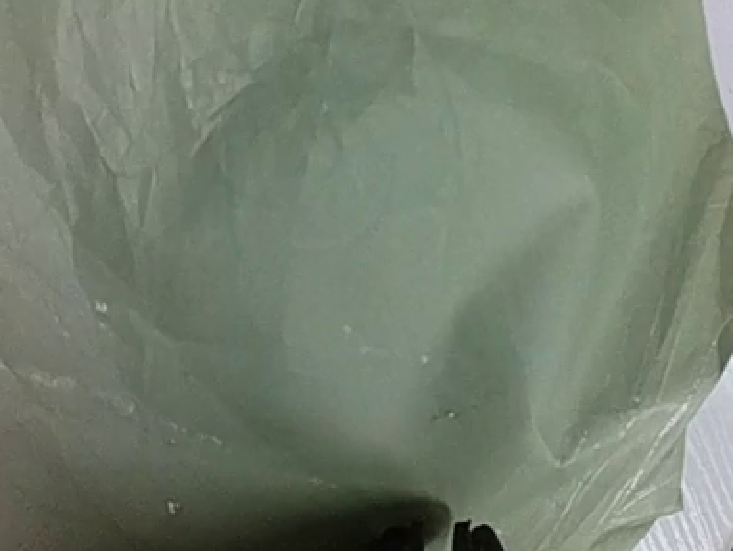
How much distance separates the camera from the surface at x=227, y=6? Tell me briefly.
The depth of the surface at x=227, y=6 is 7.0 centimeters.
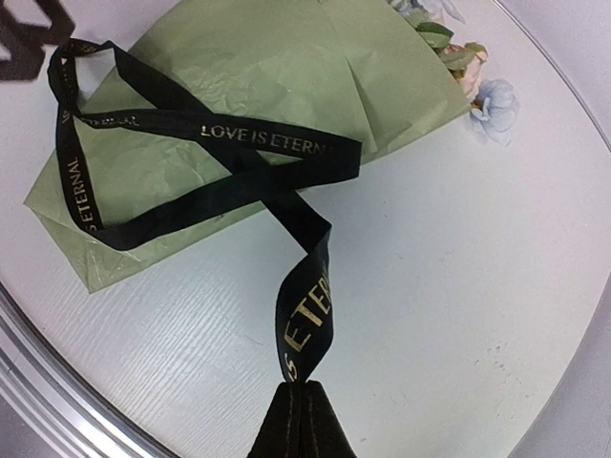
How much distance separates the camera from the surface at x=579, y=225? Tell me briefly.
The depth of the surface at x=579, y=225 is 34.4 centimeters.
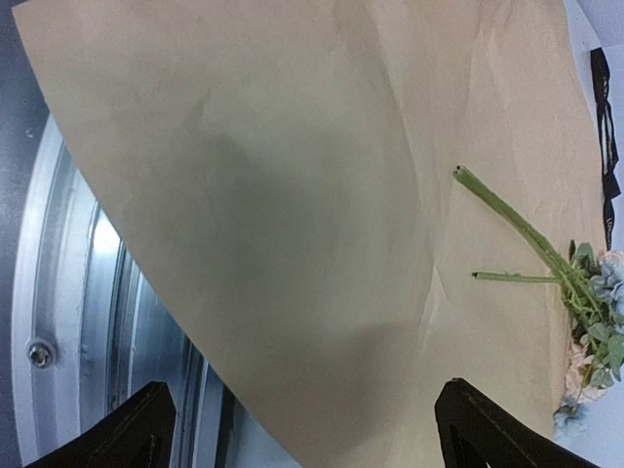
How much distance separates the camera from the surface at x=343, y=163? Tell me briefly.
The depth of the surface at x=343, y=163 is 15.5 centimeters.
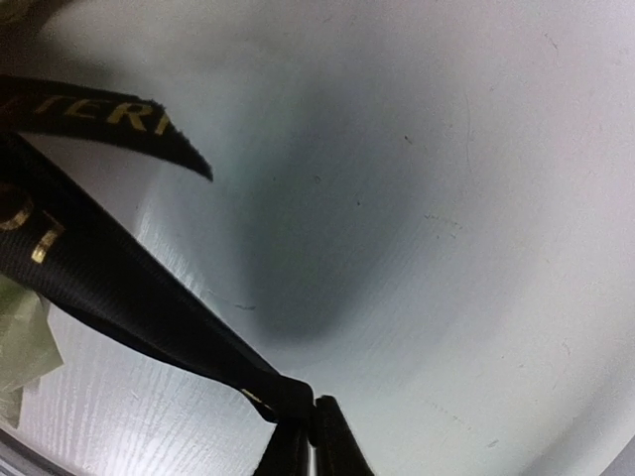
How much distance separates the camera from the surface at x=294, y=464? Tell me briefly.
The depth of the surface at x=294, y=464 is 6.1 centimeters.
